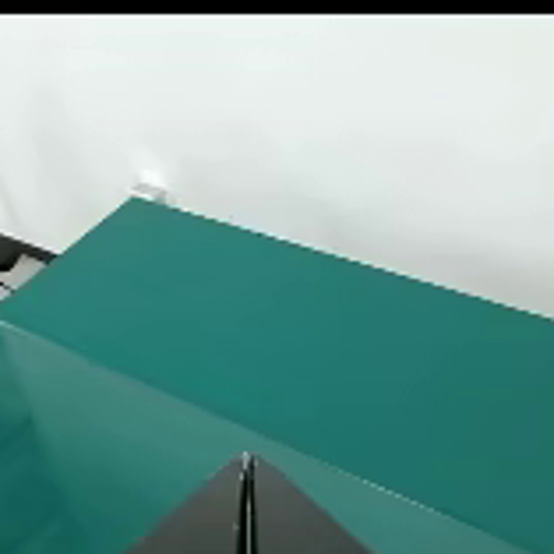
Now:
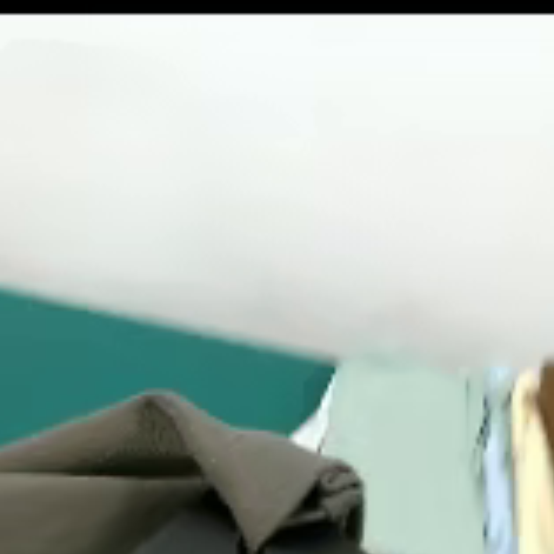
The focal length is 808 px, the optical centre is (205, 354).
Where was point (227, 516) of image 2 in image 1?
on the gripper
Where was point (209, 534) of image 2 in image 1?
on the gripper
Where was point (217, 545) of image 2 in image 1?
on the gripper
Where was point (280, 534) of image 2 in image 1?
on the gripper
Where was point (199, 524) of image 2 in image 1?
on the gripper
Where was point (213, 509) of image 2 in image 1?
on the gripper
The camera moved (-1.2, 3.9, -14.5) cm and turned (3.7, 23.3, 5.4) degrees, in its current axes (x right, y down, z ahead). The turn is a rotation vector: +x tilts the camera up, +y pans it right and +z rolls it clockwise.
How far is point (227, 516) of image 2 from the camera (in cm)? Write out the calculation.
Same point in image 1: it moves with the camera, so can't triangulate
Depth ≈ 13.3 cm
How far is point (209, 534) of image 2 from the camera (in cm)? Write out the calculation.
Same point in image 1: it moves with the camera, so can't triangulate
Depth ≈ 12.6 cm
